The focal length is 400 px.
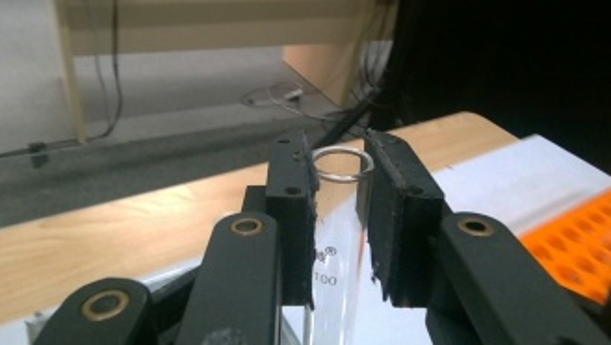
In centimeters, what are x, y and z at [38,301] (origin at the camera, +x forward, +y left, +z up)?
(26.9, 18.1, -8.7)

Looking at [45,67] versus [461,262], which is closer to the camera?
[461,262]

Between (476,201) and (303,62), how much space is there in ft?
6.07

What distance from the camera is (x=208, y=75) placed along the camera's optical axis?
80.82 inches

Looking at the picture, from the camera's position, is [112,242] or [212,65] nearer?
[112,242]

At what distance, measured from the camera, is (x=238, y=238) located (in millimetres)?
70

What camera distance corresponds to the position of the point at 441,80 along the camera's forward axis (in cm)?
143.6

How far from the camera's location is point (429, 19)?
1334mm

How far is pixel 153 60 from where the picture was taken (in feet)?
6.85

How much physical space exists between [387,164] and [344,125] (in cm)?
152.5

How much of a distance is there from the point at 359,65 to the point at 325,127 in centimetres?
32.9

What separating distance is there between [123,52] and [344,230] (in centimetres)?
145.8

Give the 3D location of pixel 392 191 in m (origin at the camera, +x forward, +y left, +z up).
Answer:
(0.084, -0.018, -0.004)

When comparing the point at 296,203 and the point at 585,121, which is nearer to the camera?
the point at 296,203

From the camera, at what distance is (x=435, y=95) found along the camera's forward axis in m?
1.47

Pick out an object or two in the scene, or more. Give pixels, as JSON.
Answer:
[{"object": "clear glass test tube", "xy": [338, 216]}]

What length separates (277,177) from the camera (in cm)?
8.8

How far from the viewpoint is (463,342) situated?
0.235 feet
